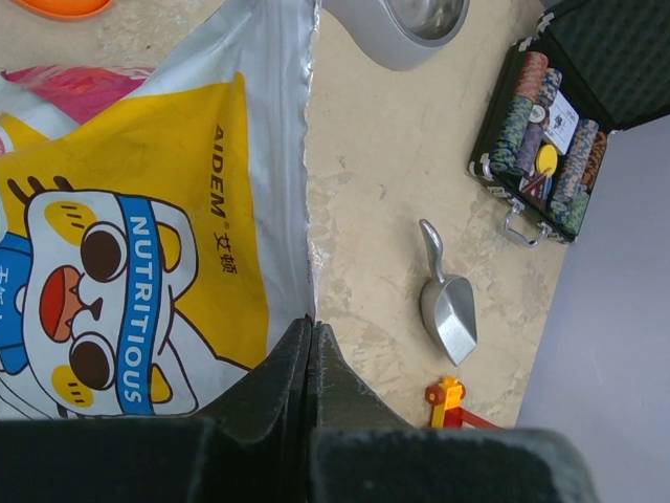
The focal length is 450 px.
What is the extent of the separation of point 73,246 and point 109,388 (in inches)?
2.50

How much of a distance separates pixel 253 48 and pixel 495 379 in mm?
740

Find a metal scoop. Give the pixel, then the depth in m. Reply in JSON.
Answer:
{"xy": [448, 309], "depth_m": 0.600}

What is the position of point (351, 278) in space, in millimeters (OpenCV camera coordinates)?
(19, 32, 535)

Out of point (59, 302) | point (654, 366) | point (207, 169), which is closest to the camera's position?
point (207, 169)

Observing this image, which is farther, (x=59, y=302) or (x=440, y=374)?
(x=440, y=374)

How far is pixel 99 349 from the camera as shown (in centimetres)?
19.4

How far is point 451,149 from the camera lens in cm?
60.5

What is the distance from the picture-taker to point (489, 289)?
0.706 m

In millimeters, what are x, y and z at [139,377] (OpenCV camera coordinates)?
(-83, 54, 191)

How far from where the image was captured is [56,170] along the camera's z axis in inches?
7.37

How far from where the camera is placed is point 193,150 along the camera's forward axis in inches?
6.70

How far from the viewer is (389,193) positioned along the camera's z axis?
1.808 feet

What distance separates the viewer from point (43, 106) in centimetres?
20.8

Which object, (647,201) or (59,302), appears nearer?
(59,302)

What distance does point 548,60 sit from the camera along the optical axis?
650 mm

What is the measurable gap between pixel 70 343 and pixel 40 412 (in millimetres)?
48

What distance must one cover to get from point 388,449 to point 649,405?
842mm
